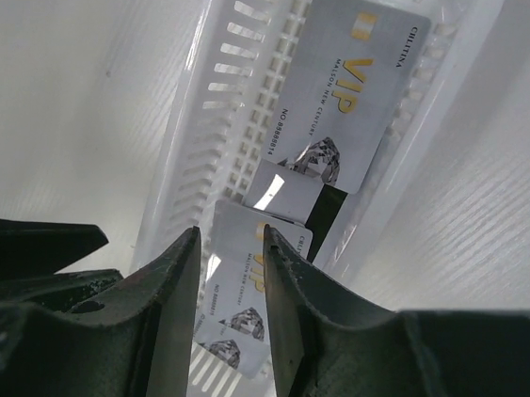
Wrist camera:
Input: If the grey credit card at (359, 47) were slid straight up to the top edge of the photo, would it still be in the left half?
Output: no
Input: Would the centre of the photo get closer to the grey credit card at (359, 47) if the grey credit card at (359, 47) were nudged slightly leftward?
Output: yes
